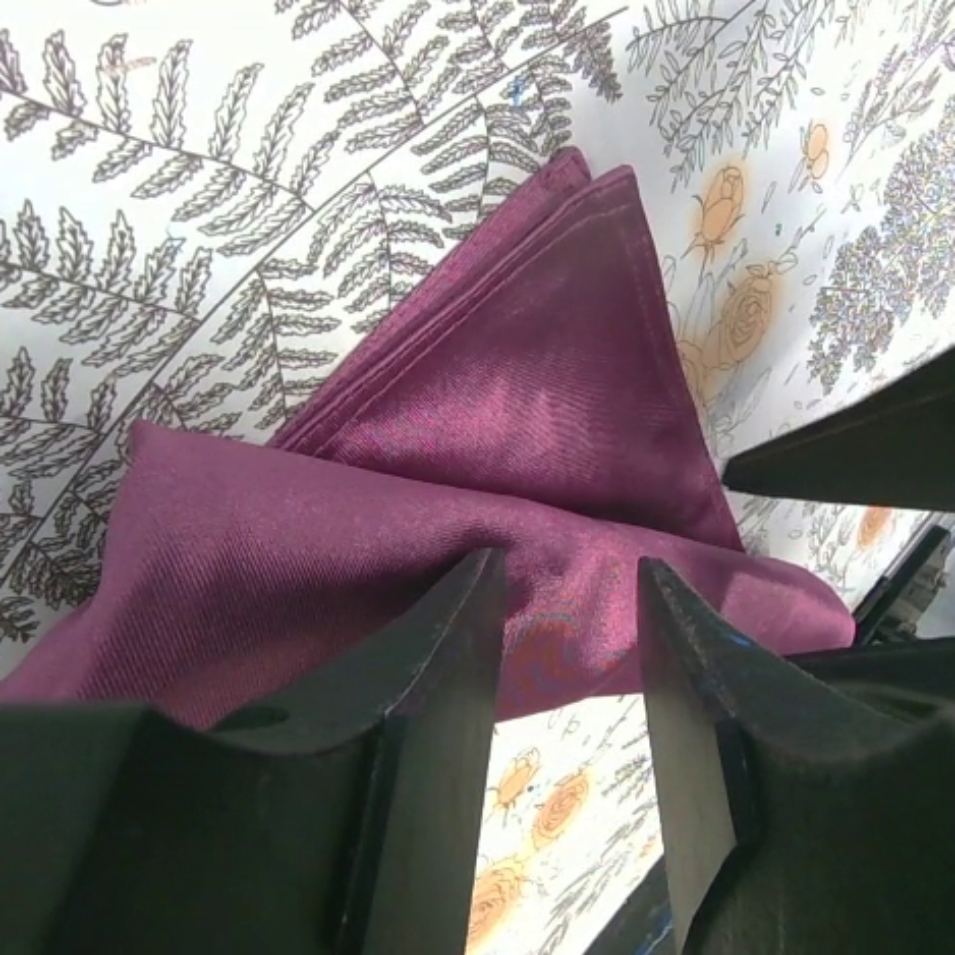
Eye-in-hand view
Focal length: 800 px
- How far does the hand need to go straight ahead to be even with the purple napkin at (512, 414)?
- Around 36 mm
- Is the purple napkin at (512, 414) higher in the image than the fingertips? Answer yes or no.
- Yes
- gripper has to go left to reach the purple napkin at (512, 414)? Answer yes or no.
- Yes
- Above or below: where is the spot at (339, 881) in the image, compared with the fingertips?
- Below
